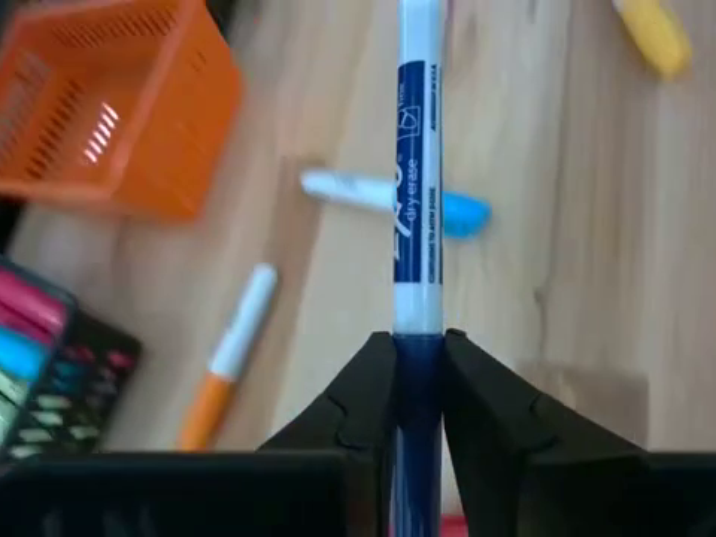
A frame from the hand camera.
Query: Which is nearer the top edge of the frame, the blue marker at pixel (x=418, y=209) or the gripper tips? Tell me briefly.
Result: The blue marker at pixel (x=418, y=209) is closer to the top edge than the gripper tips.
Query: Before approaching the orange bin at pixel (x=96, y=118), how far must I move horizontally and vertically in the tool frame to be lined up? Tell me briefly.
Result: You'd move 19.2 centimeters left and 4.4 centimeters up.
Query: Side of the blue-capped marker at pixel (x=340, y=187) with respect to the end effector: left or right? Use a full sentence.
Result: Relative to the end effector, the blue-capped marker at pixel (x=340, y=187) falls on the left.
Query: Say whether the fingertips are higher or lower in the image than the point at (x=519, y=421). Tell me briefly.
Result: The fingertips are higher in the image.
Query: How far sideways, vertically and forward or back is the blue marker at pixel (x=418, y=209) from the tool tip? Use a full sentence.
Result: From the current fingertip position, the blue marker at pixel (x=418, y=209) is reached by moving 0.1 centimeters left, 3.3 centimeters up and 0.4 centimeters forward.
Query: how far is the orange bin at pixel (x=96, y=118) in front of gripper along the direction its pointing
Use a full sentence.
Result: Moving straight along its axis, the tool tip reaches the level of the orange bin at pixel (x=96, y=118) after 22.7 centimeters.
